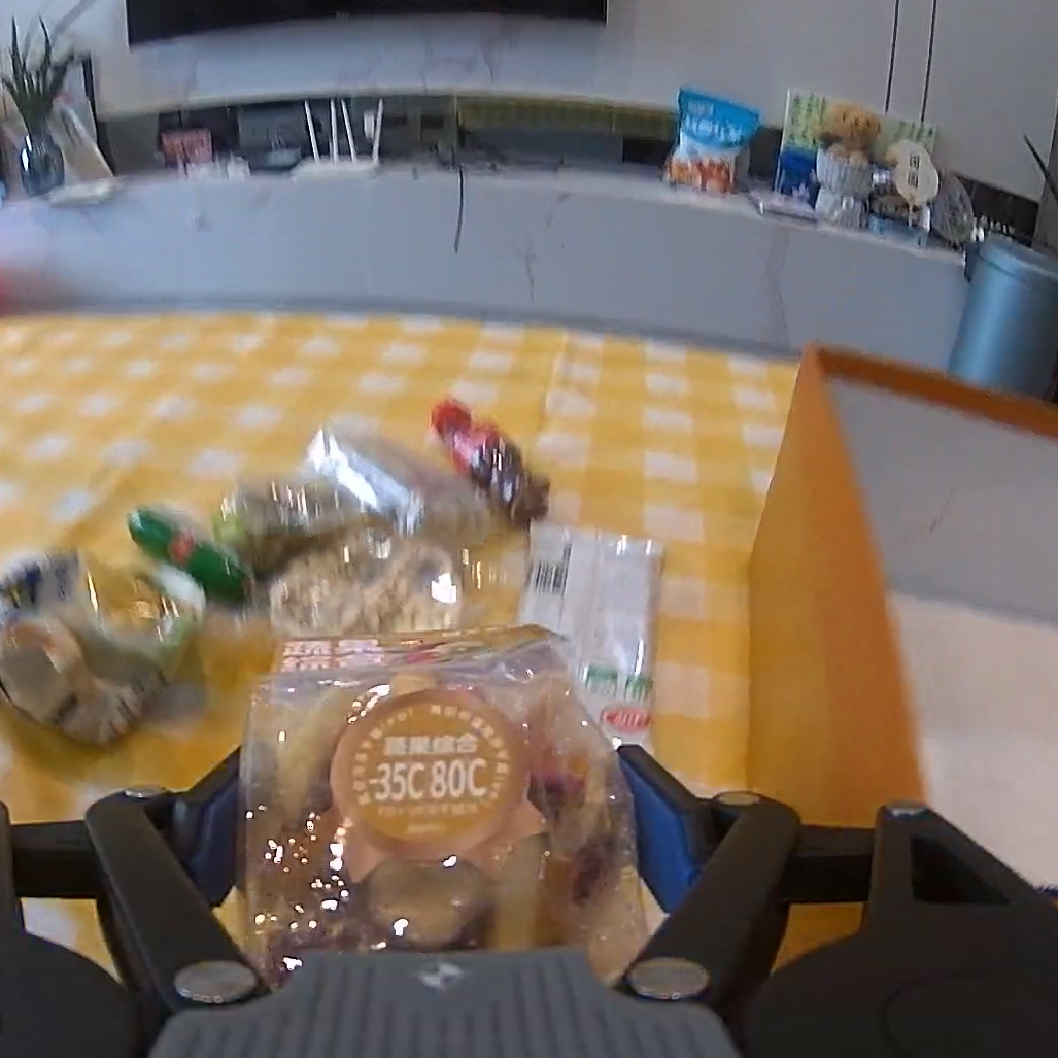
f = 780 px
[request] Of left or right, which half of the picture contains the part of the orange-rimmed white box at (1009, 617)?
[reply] Right
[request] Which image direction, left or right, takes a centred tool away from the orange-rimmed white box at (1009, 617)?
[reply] Left
